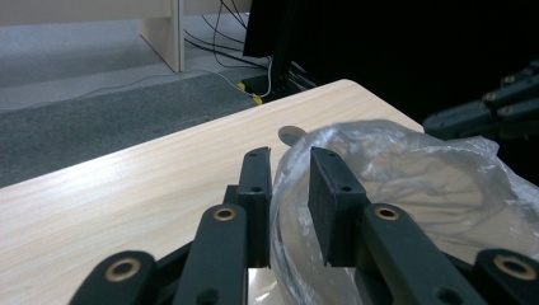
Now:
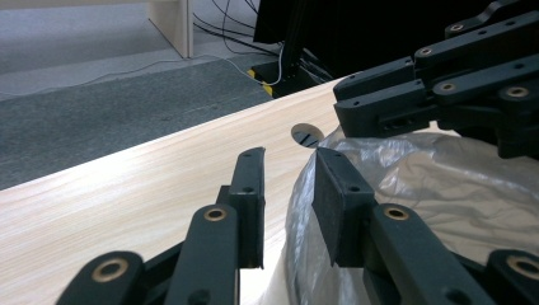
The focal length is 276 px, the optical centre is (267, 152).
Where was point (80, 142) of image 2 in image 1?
[72, 155]
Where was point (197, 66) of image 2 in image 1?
[188, 80]
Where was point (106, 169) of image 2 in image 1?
[103, 168]
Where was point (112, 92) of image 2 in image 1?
[104, 105]
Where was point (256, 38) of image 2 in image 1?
[245, 52]
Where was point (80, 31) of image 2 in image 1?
[72, 47]
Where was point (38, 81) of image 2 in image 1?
[29, 96]
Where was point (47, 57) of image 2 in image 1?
[39, 73]
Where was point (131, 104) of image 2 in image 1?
[123, 117]
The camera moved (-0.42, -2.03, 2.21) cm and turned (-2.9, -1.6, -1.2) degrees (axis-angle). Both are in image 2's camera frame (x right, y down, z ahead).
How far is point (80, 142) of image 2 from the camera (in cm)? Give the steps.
Same point in image 1: (72, 155)
Lens distortion: small
With the camera's turn undone = (72, 155) rotated by (2.9, 1.6, 1.2) degrees = (83, 137)
Parallax in y = 137 − 142 = -5 px, too small to triangulate
Estimated depth ≈ 107.0 cm
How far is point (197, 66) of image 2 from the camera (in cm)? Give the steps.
Same point in image 1: (188, 80)
Lens distortion: small
With the camera's turn undone = (188, 80) rotated by (2.9, 1.6, 1.2) degrees = (197, 64)
Parallax in y = 64 − 66 = -2 px, too small to triangulate
Estimated depth ≈ 156.5 cm
